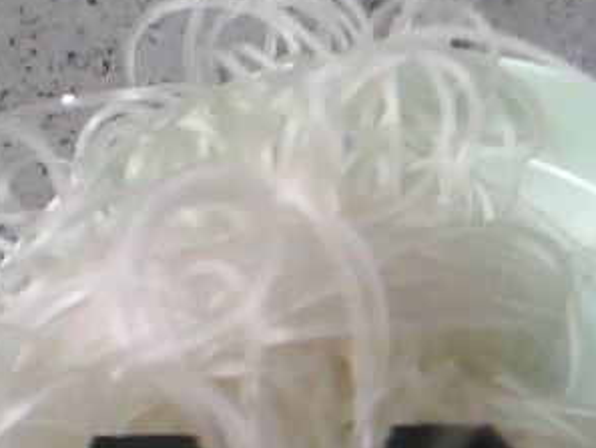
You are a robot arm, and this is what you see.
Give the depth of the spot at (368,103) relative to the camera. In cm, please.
From the lens, the spot at (368,103) is about 17.2 cm away.
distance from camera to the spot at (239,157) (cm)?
From where the picture was taken, the spot at (239,157) is about 15.8 cm away.
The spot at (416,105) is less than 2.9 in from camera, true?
No
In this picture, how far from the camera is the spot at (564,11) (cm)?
From where the picture was taken, the spot at (564,11) is about 23.4 cm away.
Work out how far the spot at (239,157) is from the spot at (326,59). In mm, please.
The estimated distance from the spot at (326,59) to the spot at (239,157) is 30 mm.
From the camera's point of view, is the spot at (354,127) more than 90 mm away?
Yes
